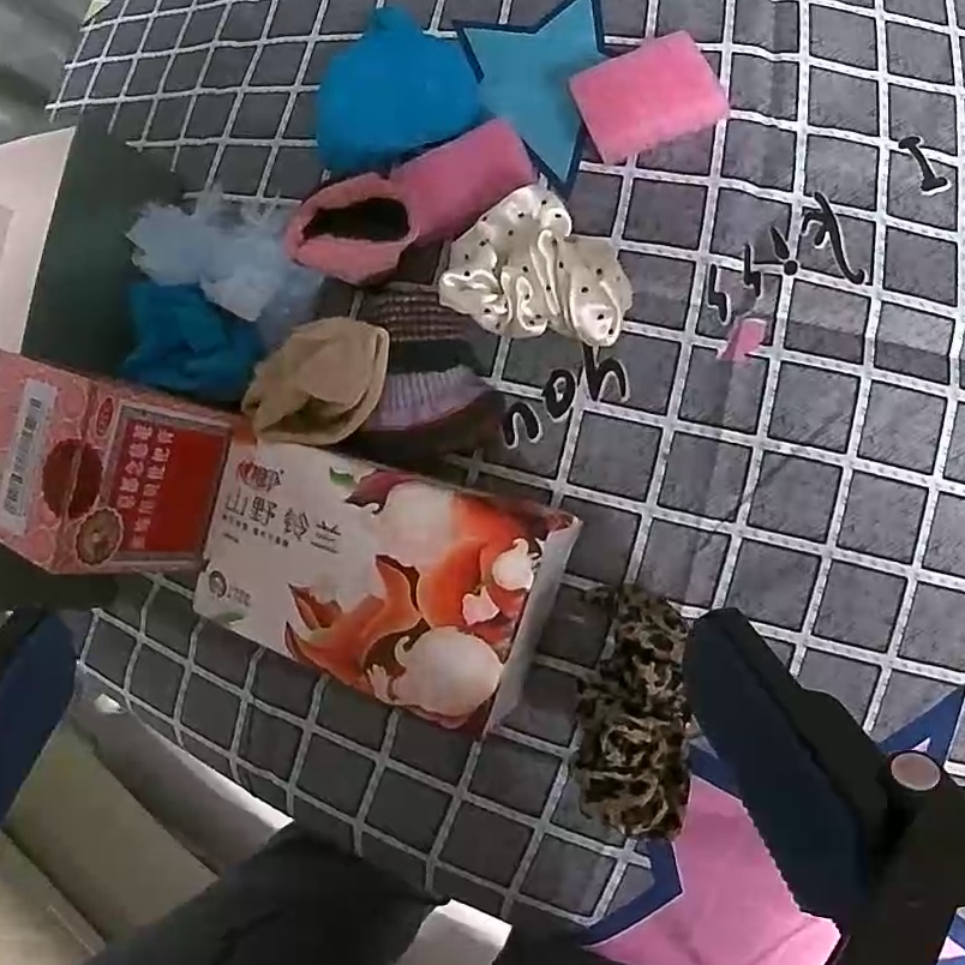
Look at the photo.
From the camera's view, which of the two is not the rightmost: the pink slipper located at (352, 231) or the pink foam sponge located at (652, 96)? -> the pink slipper
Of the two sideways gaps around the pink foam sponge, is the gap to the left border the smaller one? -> no
